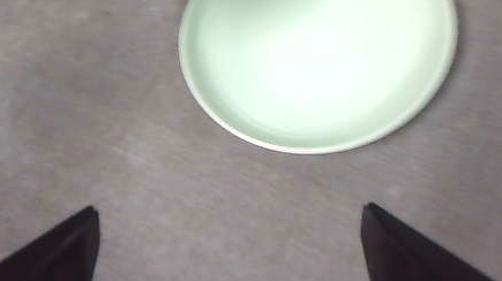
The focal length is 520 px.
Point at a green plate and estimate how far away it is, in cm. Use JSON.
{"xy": [319, 29], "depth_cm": 41.1}
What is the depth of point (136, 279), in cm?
36.4
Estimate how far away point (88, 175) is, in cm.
40.3
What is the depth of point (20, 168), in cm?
41.7
